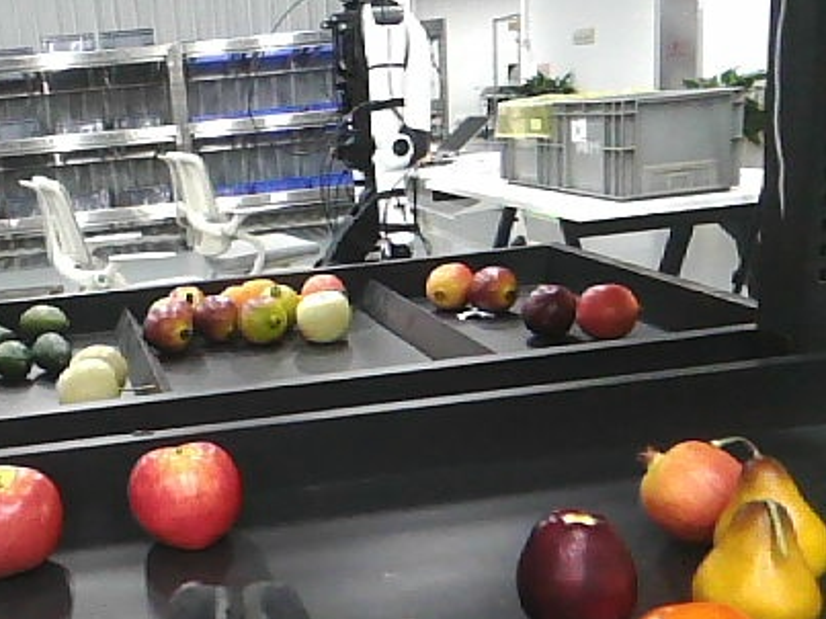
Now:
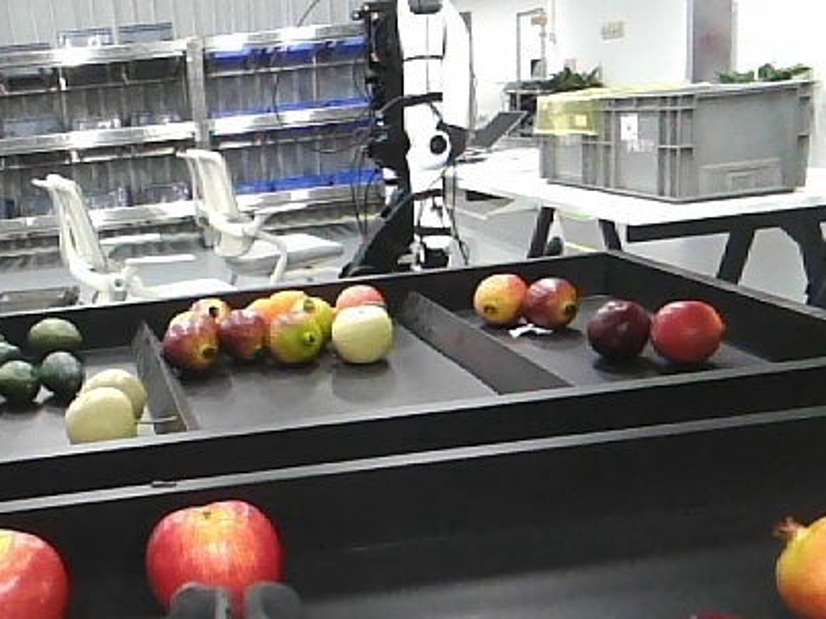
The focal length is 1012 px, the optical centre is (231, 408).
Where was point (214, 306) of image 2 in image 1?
[190, 293]
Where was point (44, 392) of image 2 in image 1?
[36, 369]
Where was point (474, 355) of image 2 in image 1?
[423, 335]
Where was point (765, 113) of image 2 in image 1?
[702, 118]
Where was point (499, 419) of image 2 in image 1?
[431, 379]
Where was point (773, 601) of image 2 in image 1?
[641, 514]
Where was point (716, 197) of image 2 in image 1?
[657, 196]
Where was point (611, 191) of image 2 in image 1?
[564, 191]
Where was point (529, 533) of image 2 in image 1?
[454, 474]
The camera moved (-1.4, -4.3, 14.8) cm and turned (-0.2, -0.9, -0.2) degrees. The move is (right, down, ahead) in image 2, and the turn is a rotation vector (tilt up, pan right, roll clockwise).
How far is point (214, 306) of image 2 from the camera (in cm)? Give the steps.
In image 1: (190, 293)
Lens distortion: small
Without the rotation = (190, 293) rotated by (0.2, 0.9, 0.2) degrees = (206, 289)
Shift in y = 289 − 306 = -17 px
Pixels from centre = 289 − 408 = -119 px
Depth = (focal length × move down − pixels from centre × move ahead) / shift = (1012 × (-4.3) − (-119) × 14.8) / (-17) = (-4351.6 − (-1761.2)) / (-17) = -2590.4 / (-17) = 152.4 cm
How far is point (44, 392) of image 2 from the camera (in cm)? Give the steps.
In image 1: (36, 369)
Lens distortion: small
Without the rotation = (36, 369) rotated by (0.2, 0.9, 0.2) degrees = (53, 365)
Shift in y = 365 − 392 = -27 px
Pixels from centre = 365 − 408 = -43 px
Depth = (focal length × move down − pixels from centre × move ahead) / shift = (1012 × (-4.3) − (-43) × 14.8) / (-27) = (-4351.6 − (-636.4)) / (-27) = -3715.2 / (-27) = 137.6 cm
